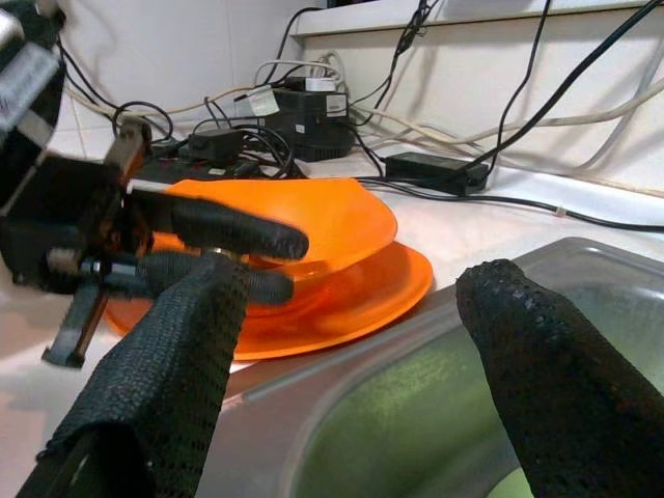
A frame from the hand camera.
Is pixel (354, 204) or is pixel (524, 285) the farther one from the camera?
pixel (354, 204)
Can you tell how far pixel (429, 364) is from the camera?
around 10.4 in
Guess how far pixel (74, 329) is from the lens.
around 6.2 in
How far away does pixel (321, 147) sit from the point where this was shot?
around 27.0 in
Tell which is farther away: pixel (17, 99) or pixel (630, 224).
pixel (630, 224)
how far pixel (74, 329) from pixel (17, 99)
around 3.3 in
